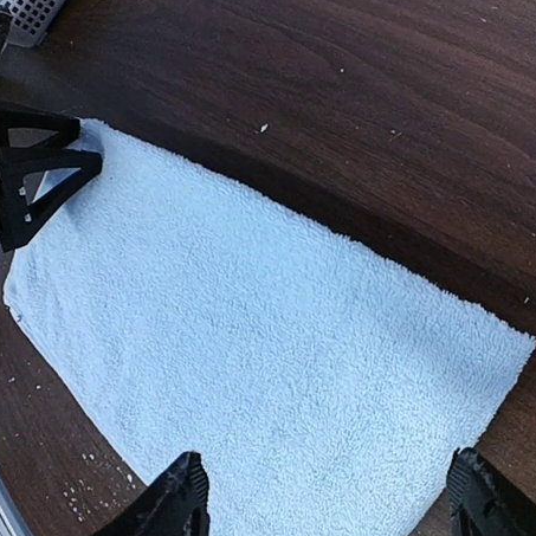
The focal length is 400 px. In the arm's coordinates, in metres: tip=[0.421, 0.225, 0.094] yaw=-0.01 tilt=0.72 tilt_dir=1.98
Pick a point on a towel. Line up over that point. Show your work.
Towel: at (225, 329)
Spot straight below the gripper: (381, 428)
Error right in the picture: about -0.073 m
Error up in the picture: about 0.042 m
Picture right, in the arm's axes = (cos(yaw), sin(yaw)) = (cos(-0.01), sin(-0.01)) = (1.000, -0.010)
Picture up, in the arm's axes = (-sin(yaw), cos(yaw)) = (0.010, 1.000)
Move = error right * picture right + error up * picture up = -0.073 * (1.000, -0.010) + 0.042 * (0.010, 1.000) = (-0.073, 0.043) m
Target = tip + move = (0.421, 0.225) + (-0.073, 0.043) = (0.348, 0.268) m
Distance to move = sqrt((-0.073)^2 + 0.043^2) = 0.085 m
Lined up before the move (within 0.02 m)? 0.085 >= 0.02, so no
